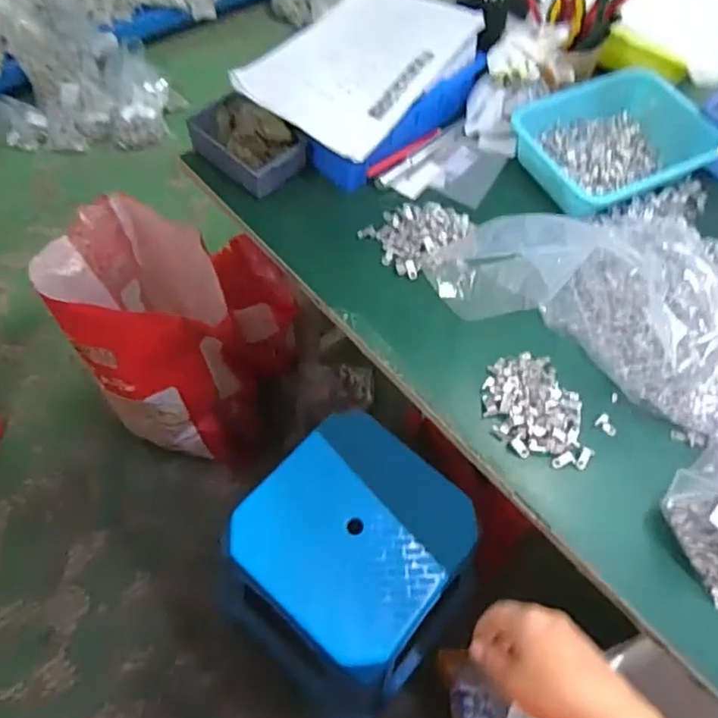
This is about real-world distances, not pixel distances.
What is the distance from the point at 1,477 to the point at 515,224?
1.296 meters

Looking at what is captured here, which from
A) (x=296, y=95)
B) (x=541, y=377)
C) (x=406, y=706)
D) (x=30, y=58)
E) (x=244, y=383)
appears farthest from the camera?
(x=30, y=58)

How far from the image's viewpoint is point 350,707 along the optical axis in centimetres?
107.0

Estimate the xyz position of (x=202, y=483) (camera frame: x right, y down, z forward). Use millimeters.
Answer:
(-345, 273, 1304)

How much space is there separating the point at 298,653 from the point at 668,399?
32.19 inches

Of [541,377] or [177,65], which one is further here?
[177,65]

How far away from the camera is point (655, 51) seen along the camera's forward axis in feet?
2.802

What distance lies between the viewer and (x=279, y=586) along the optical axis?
804mm

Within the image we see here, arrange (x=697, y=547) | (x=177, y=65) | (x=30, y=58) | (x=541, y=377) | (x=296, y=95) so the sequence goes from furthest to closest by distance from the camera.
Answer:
(x=177, y=65) → (x=30, y=58) → (x=296, y=95) → (x=541, y=377) → (x=697, y=547)

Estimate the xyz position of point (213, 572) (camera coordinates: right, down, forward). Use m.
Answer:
(-0.302, 0.442, 1.236)

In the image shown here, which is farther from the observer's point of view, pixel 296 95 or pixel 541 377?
pixel 296 95

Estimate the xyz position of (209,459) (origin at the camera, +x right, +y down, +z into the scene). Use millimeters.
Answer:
(-333, 225, 1323)

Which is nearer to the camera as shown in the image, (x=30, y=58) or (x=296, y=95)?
(x=296, y=95)

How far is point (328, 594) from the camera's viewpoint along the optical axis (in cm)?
80.1

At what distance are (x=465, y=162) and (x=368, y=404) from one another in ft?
2.204

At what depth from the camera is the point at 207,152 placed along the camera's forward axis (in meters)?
0.792

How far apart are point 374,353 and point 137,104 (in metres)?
1.377

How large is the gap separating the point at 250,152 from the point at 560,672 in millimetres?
654

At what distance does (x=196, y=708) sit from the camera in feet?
3.708

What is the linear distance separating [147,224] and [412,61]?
0.528 meters

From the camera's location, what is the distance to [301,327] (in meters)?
1.248

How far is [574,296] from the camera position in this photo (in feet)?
2.301

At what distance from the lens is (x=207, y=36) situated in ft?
6.505
